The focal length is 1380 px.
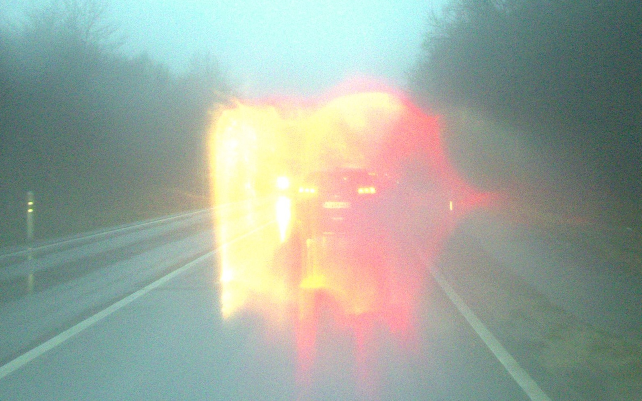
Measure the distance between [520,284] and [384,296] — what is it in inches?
259

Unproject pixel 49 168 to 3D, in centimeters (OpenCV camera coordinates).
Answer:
(-592, -70, 3013)

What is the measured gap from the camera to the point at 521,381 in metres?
10.0

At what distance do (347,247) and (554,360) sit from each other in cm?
1372

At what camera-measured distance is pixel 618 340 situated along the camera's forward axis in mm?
12124

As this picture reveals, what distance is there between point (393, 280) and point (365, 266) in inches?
22.6

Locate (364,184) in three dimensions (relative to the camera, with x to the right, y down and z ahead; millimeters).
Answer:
(782, -288, 24602)

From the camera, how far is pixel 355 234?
24.7 meters

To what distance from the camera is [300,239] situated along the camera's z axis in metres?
24.6

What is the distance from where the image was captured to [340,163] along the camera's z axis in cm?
2476

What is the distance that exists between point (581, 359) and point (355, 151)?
533 inches

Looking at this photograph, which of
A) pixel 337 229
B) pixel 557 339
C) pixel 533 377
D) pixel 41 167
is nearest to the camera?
pixel 533 377

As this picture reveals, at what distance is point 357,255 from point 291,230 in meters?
1.30

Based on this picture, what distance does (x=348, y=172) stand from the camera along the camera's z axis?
24656 millimetres

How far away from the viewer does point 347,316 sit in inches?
968

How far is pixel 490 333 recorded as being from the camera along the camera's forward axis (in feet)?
42.3

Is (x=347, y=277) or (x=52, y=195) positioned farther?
(x=52, y=195)

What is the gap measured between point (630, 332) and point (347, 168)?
1286cm

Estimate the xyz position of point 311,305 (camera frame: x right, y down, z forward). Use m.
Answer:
(-0.17, 1.86, 24.60)

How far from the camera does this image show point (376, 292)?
80.8ft

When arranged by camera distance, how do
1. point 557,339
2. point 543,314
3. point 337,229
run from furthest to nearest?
point 337,229 → point 543,314 → point 557,339

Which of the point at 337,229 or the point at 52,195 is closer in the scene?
the point at 337,229

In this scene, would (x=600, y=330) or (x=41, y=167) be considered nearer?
(x=600, y=330)
